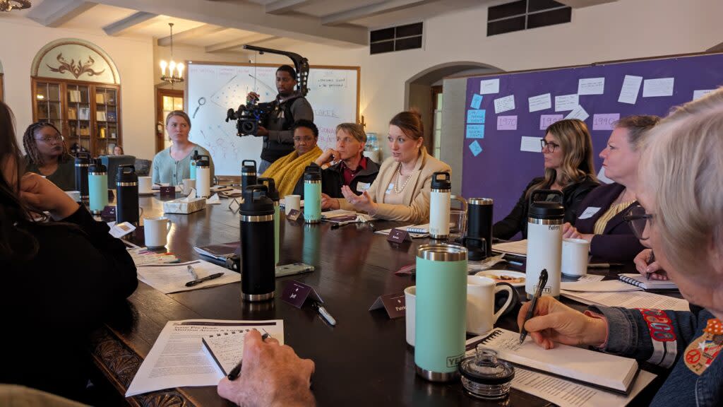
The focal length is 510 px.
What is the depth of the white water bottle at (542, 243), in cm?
119.4
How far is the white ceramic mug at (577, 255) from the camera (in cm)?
143.4
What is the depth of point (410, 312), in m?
0.918
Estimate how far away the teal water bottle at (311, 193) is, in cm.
229.1
